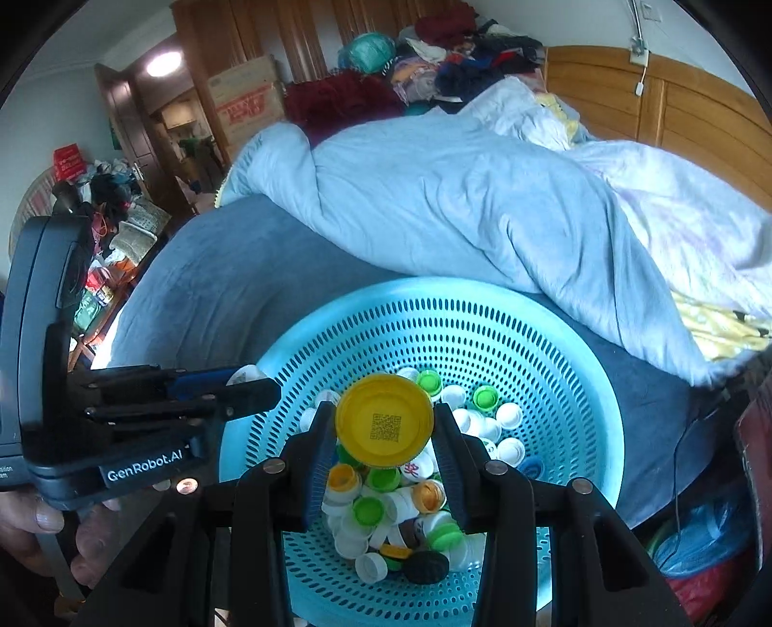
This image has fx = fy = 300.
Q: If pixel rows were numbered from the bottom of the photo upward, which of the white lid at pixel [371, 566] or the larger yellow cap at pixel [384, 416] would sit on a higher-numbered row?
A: The larger yellow cap
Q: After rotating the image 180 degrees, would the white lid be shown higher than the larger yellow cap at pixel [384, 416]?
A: Yes
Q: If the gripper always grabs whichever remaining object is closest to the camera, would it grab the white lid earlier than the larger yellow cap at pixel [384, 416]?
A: No
